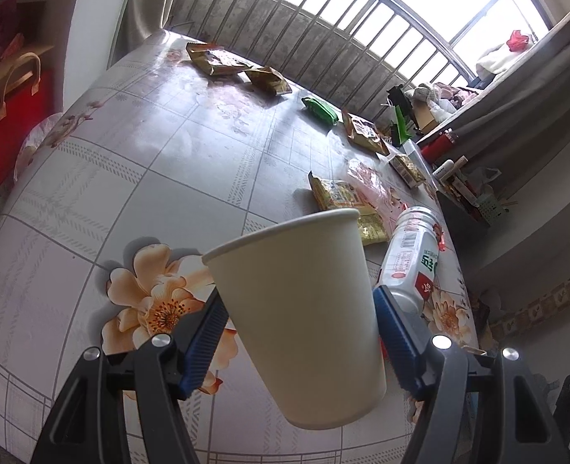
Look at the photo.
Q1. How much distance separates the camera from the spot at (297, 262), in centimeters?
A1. Close to 8.2 centimeters.

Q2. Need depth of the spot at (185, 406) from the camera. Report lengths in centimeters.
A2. The camera is 12.1 centimeters from the spot at (185, 406).

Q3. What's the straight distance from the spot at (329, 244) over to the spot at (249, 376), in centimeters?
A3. Roughly 12.1 centimeters.

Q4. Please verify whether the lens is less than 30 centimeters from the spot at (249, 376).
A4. Yes

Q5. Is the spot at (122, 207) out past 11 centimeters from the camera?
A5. Yes

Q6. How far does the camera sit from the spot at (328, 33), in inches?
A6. Maybe 58.0 inches.

